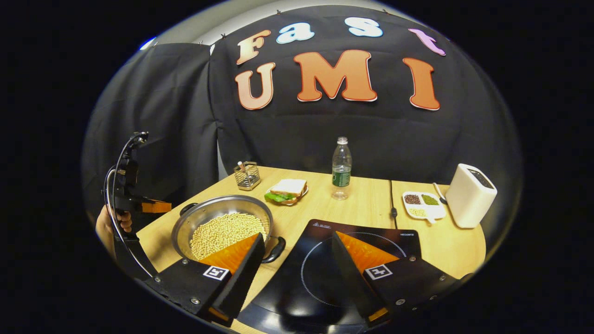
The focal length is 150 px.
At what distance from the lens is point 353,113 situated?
1.825 ft

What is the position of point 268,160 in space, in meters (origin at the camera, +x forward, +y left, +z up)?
(0.860, 0.168, 0.062)

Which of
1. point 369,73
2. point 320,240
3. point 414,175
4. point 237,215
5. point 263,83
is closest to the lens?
point 320,240

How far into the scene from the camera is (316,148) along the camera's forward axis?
2.309 ft

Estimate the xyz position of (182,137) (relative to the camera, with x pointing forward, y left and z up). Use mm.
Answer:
(750, 774, 248)

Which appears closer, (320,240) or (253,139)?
(320,240)

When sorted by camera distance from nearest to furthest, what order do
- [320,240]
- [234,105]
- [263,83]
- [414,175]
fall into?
[320,240] < [414,175] < [263,83] < [234,105]

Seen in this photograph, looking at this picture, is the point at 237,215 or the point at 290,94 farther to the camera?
the point at 290,94

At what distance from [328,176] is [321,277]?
0.548 meters

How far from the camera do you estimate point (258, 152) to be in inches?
34.06

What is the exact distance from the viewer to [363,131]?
0.577 m

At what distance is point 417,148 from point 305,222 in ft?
1.933

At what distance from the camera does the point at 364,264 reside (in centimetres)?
7.7

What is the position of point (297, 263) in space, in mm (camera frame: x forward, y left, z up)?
(227, 0, -198)

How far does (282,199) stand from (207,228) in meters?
0.269

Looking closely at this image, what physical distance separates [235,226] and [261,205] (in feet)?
0.332

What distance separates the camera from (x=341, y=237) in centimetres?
13.0

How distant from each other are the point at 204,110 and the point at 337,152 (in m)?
0.950

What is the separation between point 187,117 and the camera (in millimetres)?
735

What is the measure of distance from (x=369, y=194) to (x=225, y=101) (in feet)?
3.275

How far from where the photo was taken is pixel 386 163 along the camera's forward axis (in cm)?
58.9

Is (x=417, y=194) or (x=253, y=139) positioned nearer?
(x=417, y=194)

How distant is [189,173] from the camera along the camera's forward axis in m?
0.845
